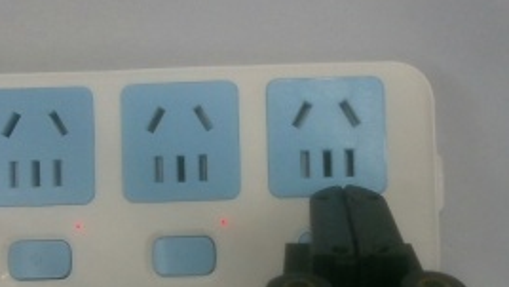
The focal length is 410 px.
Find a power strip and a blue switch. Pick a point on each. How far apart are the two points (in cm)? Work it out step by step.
Power strip: pixel (111, 187), depth ≈ 11.8 cm
Blue switch: pixel (40, 257), depth ≈ 11.8 cm
Offset in the image plane ≈ 2.9 cm
Depth offset = 11.8 - 11.8 = 0.0 cm
Straight-line distance = √(offset in the image plane² + depth offset²) = √(2.9² + 0.0²) = 2.9 cm
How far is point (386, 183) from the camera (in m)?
0.119
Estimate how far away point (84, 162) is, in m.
0.118
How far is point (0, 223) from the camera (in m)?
0.118
